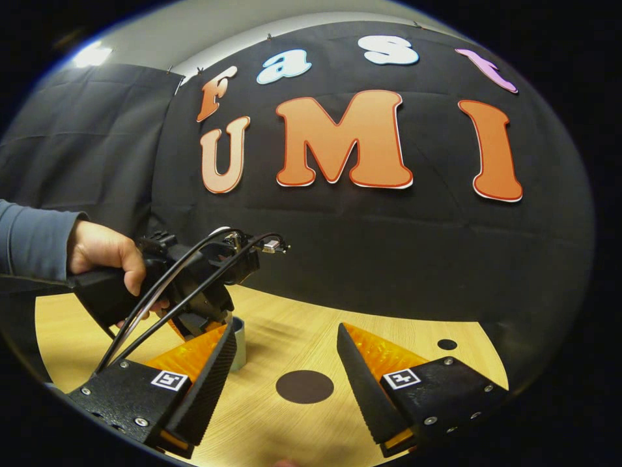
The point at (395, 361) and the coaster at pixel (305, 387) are 0.31 m apart.
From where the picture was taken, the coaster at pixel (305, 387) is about 0.28 m away.
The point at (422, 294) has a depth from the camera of 0.48 m.
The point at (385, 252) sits 0.50 m from the camera.
